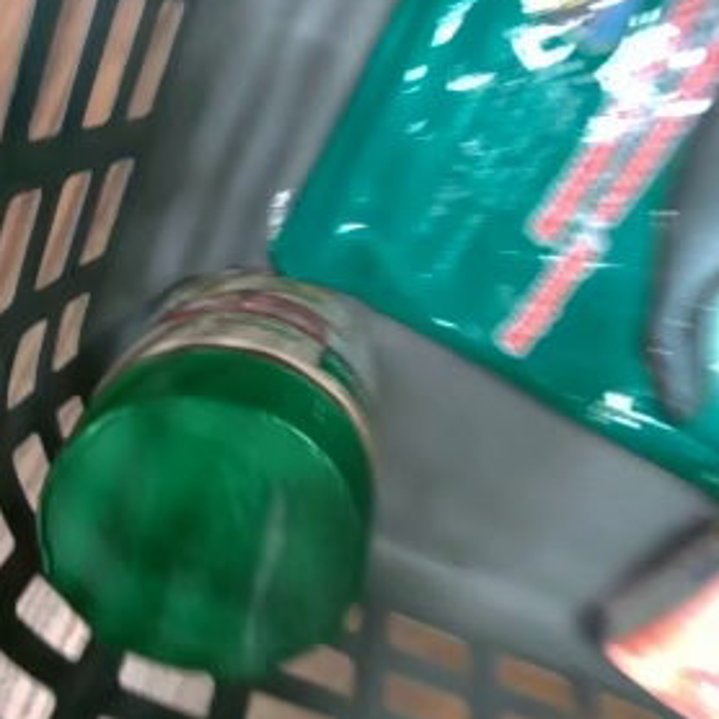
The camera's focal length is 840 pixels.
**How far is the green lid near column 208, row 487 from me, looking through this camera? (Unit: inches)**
The green lid near column 208, row 487 sits about 6.1 inches away.

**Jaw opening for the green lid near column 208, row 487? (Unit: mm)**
Somewhere near 60 millimeters.

